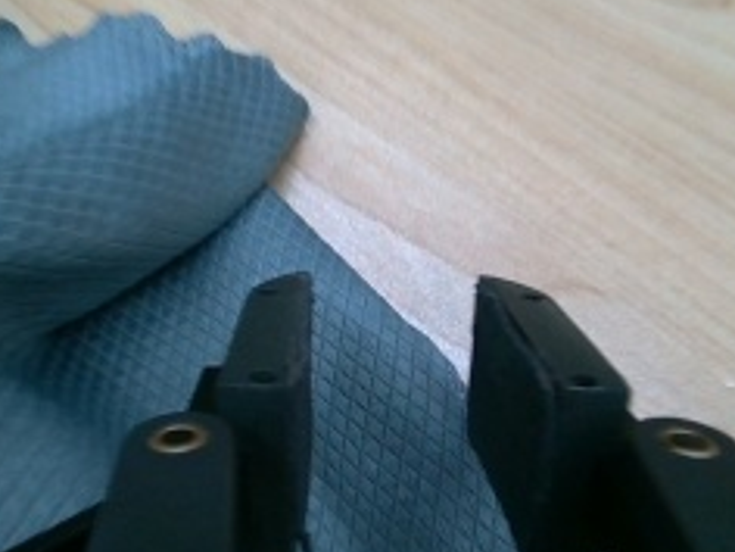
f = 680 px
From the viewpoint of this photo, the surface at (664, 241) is 143 millimeters away.
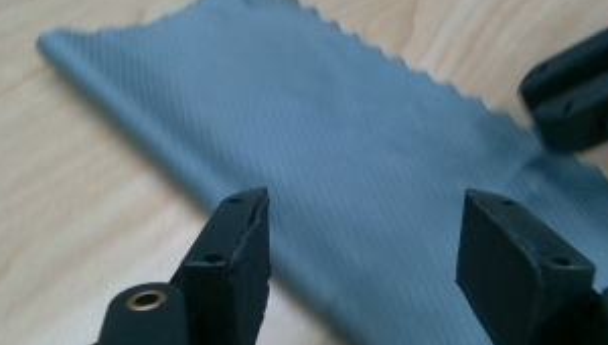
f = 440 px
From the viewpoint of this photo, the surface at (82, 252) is 150 millimeters away.
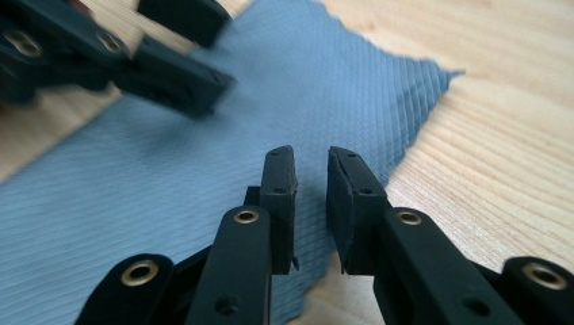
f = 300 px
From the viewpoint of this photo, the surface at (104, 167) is 123 millimeters away.
